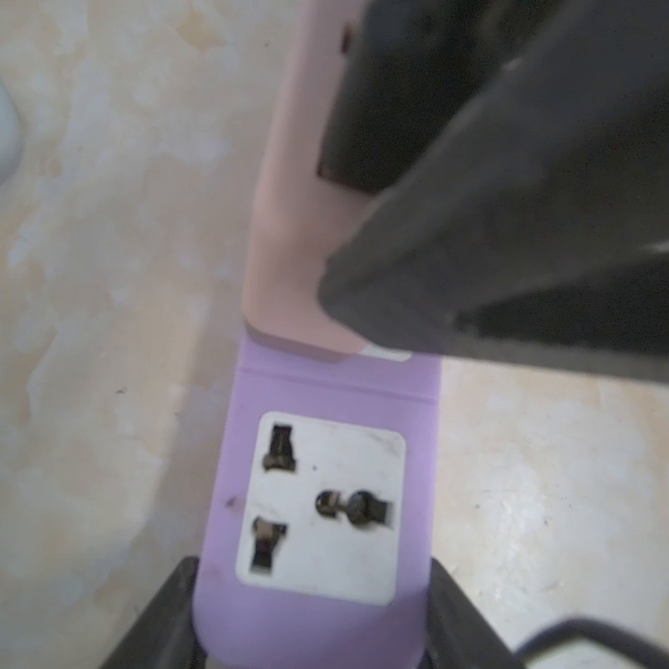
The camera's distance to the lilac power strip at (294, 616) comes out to 0.069m.
